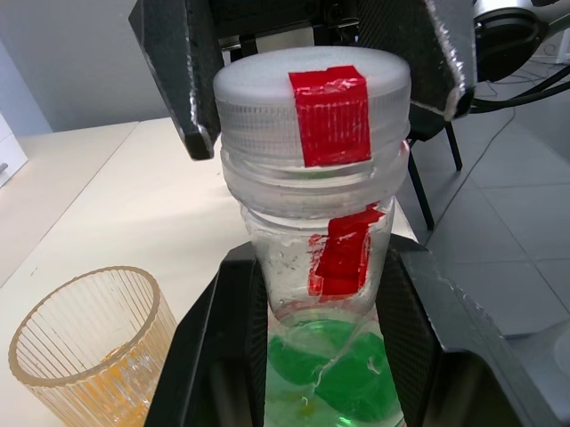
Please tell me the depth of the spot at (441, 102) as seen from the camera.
5.7 cm.

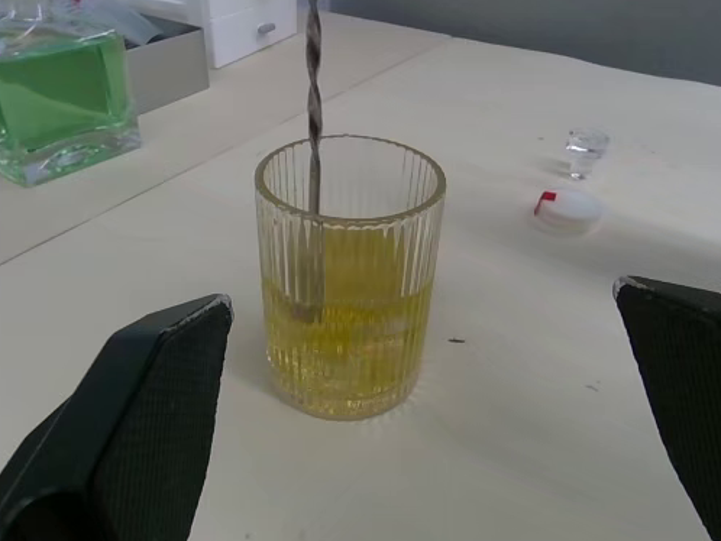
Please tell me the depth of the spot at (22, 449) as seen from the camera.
6.3 cm.

